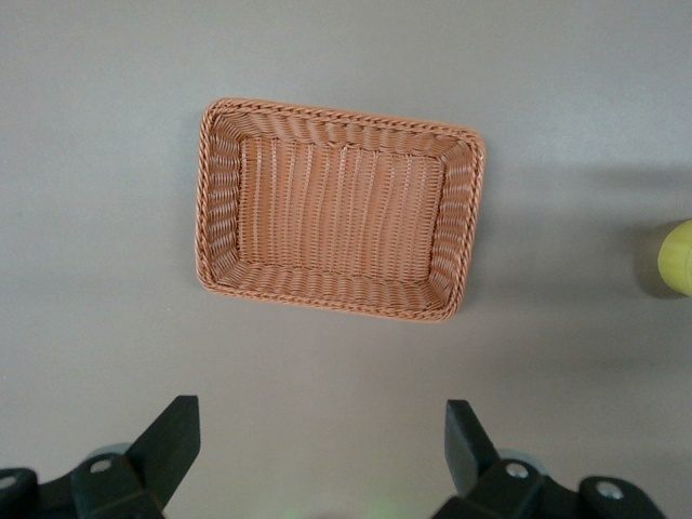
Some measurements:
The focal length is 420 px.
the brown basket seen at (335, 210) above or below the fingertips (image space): Above.
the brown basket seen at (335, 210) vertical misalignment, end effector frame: Up 9.9 cm.
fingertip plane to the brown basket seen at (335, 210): 42.0 cm.
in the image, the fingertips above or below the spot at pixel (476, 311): Below.
